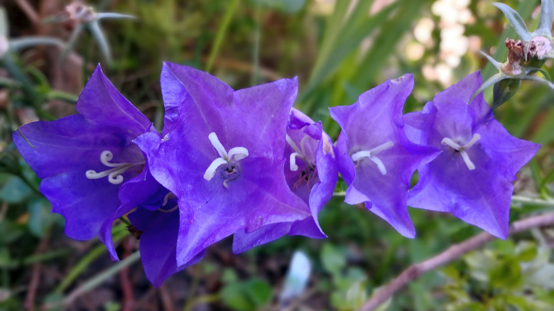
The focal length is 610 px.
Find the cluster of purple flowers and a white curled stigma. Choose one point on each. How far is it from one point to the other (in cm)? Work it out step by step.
Cluster of purple flowers: pixel (265, 162), depth ≈ 19.2 cm
White curled stigma: pixel (111, 172), depth ≈ 20.6 cm
Gap across the image ≈ 5.2 cm
Depth gap = 20.6 − 19.2 = 1.4 cm
Total distance = √(gap across the image² + depth gap²) = √(5.2² + 1.4²) = 5.4 cm
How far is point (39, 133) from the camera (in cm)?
20.1
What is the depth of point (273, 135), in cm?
18.7
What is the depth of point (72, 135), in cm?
20.5
